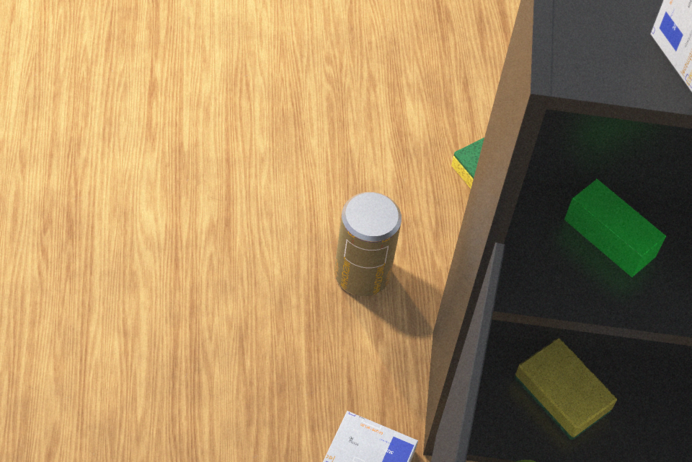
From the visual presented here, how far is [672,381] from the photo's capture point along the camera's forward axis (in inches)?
58.77

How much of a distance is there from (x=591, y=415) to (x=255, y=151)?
0.53 m

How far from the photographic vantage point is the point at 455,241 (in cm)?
159.4

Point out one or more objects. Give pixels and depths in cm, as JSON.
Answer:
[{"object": "block", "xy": [614, 227], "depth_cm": 119.9}, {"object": "can", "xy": [367, 243], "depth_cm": 144.6}]

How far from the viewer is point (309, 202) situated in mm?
1609

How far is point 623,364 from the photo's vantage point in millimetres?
1500

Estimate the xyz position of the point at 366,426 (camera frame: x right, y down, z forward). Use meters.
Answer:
(0.022, 0.208, 1.417)

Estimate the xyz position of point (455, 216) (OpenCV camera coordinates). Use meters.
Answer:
(0.132, -0.018, 1.615)

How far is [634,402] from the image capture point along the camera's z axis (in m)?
1.47

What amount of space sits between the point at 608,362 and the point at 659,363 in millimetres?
60

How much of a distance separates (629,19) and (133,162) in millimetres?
793

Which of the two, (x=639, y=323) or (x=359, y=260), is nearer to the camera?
(x=639, y=323)

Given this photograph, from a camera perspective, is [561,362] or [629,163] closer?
[629,163]

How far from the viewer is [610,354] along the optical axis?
4.943 feet

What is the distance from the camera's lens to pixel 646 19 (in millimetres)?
989

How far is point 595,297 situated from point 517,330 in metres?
0.31

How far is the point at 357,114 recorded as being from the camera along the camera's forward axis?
5.551 ft

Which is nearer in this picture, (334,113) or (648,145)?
(648,145)
